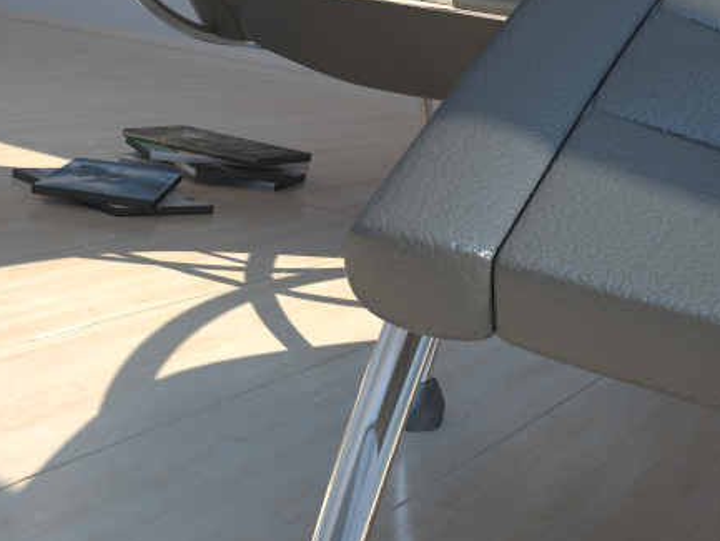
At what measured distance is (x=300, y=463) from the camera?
1.33 metres

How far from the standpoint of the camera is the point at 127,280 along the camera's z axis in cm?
190

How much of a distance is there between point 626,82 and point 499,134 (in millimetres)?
86

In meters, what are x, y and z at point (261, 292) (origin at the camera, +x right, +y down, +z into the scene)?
(-0.13, 0.03, 1.93)

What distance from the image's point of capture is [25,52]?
4558 millimetres

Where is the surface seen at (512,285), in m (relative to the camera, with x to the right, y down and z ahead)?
(0.06, 0.01, 0.59)

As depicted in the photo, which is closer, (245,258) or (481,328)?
(481,328)

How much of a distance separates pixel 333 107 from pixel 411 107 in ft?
1.26

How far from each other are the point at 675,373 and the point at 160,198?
73.4 inches

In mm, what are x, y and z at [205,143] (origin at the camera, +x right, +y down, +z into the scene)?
(-289, -237, 2752)

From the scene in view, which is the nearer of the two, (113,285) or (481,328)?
(481,328)

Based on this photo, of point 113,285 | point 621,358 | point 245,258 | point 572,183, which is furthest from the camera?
point 245,258

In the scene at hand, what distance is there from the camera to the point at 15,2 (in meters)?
5.75

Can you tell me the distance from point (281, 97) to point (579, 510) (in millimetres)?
3093

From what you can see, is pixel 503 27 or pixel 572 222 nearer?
pixel 572 222

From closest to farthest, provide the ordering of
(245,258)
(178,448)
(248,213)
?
(178,448)
(245,258)
(248,213)

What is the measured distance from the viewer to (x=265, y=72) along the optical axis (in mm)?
4995

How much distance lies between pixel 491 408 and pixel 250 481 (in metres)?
0.38

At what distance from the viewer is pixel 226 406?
1.46 meters

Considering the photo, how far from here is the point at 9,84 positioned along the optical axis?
3722mm

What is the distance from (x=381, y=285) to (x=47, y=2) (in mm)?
5303

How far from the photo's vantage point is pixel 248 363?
1607 mm

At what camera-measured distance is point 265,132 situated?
11.4 ft
